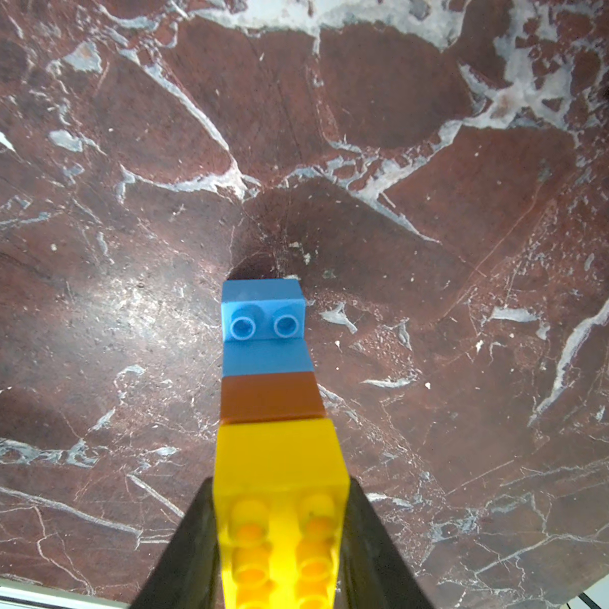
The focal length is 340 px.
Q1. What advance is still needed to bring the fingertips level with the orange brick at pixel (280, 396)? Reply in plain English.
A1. The orange brick at pixel (280, 396) is 1.6 cm ahead.

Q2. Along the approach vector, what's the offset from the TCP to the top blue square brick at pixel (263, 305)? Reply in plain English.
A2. 4.8 cm from the fingertips.

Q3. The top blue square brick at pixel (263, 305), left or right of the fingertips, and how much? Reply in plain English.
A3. Approximately 0.6 cm to the left.

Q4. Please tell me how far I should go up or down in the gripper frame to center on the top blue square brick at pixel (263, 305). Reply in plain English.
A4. The up/down offset of the top blue square brick at pixel (263, 305) from the tool axis, in the gripper's own frame, is 3.0 cm up.

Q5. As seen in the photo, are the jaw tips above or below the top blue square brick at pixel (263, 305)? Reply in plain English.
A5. The jaw tips appear below the top blue square brick at pixel (263, 305) in the photo.

